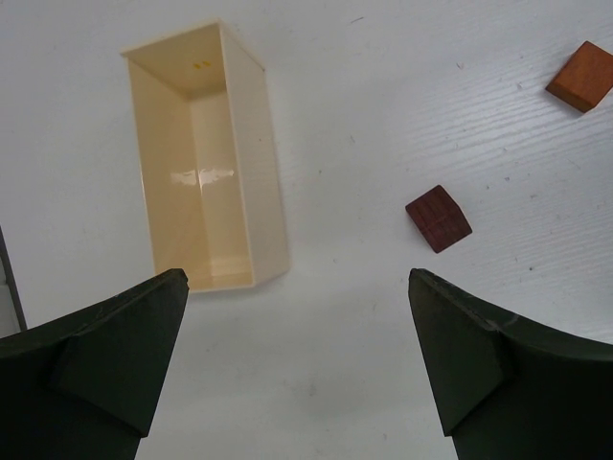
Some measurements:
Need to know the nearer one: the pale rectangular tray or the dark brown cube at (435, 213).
The dark brown cube.
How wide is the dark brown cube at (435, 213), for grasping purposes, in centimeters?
2.9 cm.
